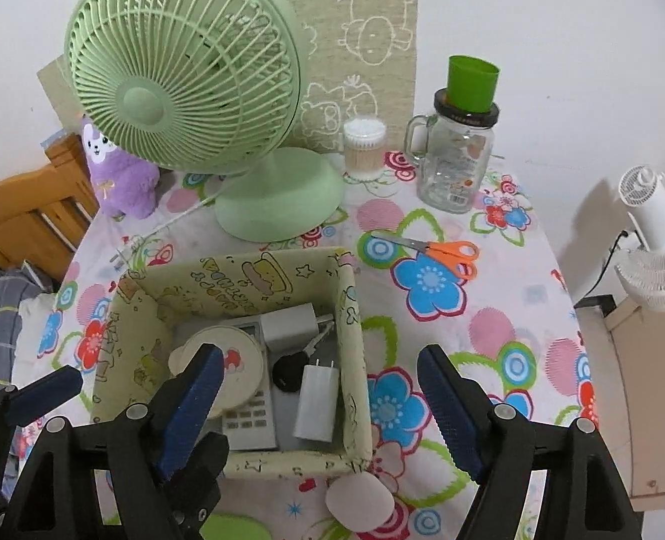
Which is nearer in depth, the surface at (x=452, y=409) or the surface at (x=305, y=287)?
The surface at (x=452, y=409).
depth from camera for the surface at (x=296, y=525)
190 millimeters.
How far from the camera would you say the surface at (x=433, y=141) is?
302 millimeters.
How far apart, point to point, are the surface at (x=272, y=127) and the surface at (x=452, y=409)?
216 millimeters.
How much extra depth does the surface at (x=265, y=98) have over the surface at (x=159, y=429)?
117 millimeters.
